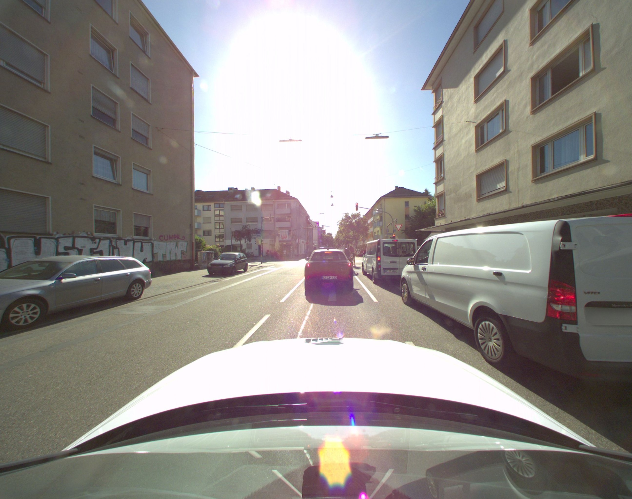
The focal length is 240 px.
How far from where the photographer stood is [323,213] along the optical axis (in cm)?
5065

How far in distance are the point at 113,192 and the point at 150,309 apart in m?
8.92

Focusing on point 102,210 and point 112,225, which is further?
point 112,225

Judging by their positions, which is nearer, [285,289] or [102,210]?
[285,289]

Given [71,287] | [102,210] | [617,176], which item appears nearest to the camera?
[71,287]

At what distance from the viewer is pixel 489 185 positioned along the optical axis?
12.5m

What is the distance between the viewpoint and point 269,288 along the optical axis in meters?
9.37

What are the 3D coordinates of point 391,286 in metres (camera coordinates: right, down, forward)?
(2.81, 1.52, 9.37)

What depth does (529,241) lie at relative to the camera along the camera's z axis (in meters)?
2.66

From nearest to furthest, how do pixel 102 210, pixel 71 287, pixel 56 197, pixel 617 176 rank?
pixel 71 287 → pixel 617 176 → pixel 56 197 → pixel 102 210

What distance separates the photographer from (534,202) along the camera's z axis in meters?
8.24

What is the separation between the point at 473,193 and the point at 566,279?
13.6m

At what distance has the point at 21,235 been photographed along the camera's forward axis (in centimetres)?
835

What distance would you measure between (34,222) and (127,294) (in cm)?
518

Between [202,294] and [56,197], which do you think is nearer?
[202,294]

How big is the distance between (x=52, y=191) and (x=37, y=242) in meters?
2.08

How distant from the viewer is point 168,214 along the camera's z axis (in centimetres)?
1590

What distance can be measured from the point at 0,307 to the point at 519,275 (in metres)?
8.81

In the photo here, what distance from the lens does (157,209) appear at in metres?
14.8

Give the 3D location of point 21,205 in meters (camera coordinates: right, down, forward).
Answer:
(-10.68, -1.51, 8.45)

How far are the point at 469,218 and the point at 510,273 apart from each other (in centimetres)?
1106

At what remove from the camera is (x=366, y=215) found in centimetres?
7658

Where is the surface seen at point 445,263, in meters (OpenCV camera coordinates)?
(2.34, 0.28, 4.44)
